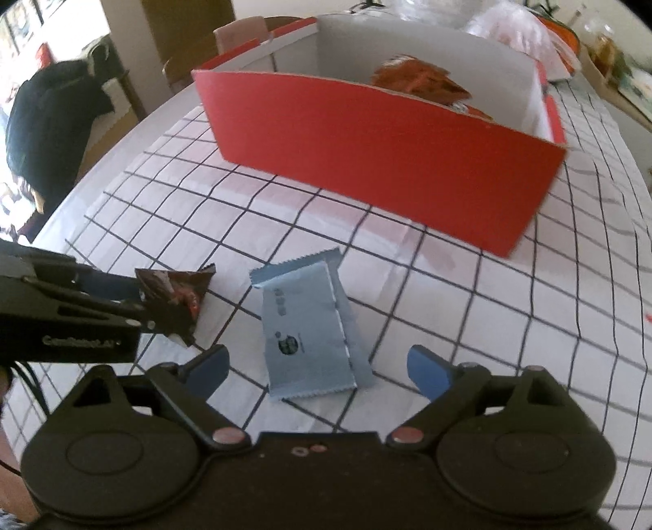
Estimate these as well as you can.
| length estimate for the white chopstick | White chopstick not found. |
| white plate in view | NO. |
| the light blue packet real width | 5 centimetres. |
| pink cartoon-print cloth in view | NO. |
